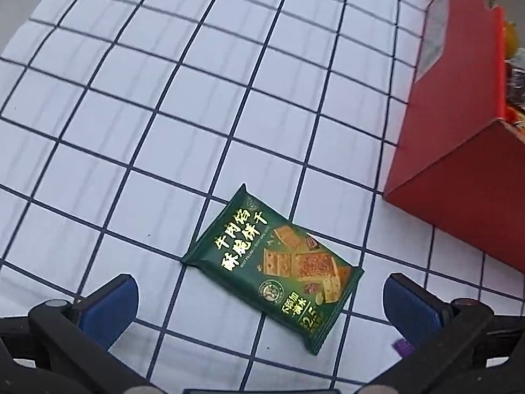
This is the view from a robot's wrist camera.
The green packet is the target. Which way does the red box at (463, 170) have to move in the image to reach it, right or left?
left
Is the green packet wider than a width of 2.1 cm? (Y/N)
Y
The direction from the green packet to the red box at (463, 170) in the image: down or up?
up
